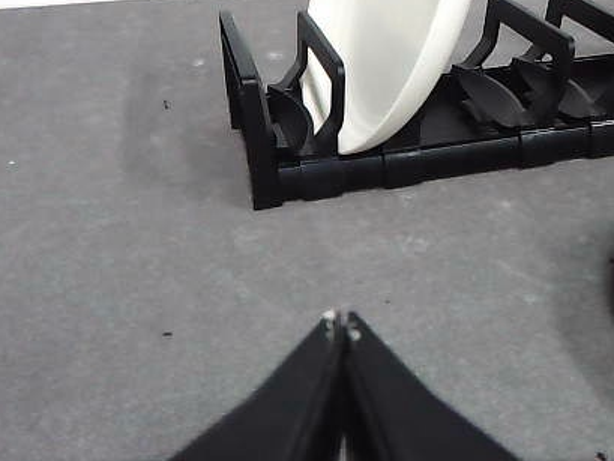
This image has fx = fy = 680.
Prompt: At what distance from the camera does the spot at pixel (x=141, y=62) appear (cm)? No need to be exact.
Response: Approximately 57 centimeters.

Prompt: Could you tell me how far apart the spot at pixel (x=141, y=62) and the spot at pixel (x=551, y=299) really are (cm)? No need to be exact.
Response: Estimated: 40 centimeters.

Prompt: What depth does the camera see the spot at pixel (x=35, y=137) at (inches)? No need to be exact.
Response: Somewhere near 18 inches.

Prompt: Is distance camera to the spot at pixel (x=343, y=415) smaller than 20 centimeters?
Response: Yes

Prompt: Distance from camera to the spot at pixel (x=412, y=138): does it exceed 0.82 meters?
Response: No

